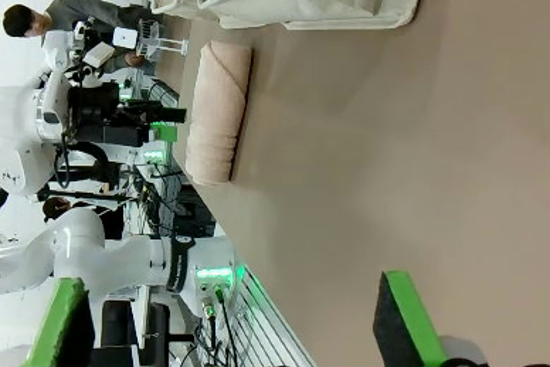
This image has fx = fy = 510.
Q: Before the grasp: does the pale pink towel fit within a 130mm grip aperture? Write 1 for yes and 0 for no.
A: 1
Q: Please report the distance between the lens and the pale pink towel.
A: The camera is 732mm from the pale pink towel.
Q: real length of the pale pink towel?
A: around 214mm
